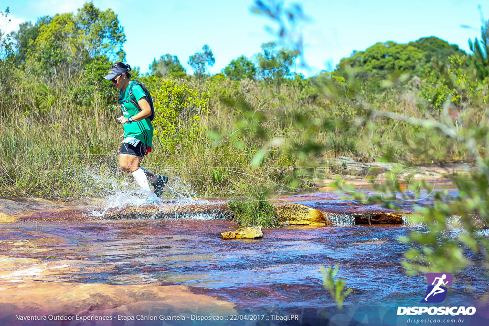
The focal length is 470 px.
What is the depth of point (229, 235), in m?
5.438
